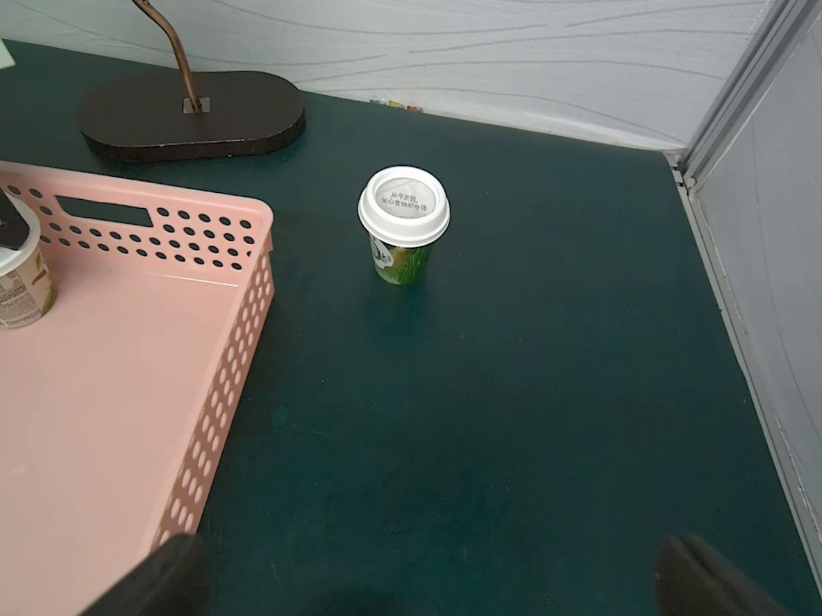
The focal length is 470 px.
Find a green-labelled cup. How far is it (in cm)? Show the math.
Pixel: (403, 202)
Opposite edges: (369, 235), (449, 209)
Size in the image = sqrt((449 - 369)^2 + (235 - 209)^2) = 84 px
Actual size: about 6.6 cm
Depth = focal length * actual size / size in the image = 470 * 6.6 / 84 = 36.9 cm
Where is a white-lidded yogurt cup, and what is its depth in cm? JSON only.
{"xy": [0, 280], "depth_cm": 30.2}
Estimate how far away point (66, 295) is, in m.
0.369
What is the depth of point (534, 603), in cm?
29.3
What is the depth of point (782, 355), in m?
0.441
